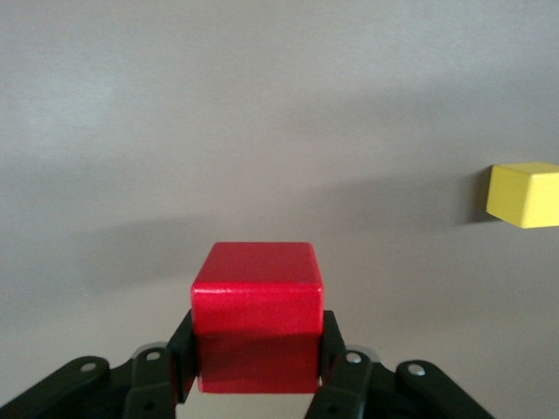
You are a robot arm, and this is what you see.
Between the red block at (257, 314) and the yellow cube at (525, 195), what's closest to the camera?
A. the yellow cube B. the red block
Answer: B. the red block
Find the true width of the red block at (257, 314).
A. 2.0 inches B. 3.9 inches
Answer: A. 2.0 inches
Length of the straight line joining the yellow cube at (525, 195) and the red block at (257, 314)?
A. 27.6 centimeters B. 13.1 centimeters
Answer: A. 27.6 centimeters
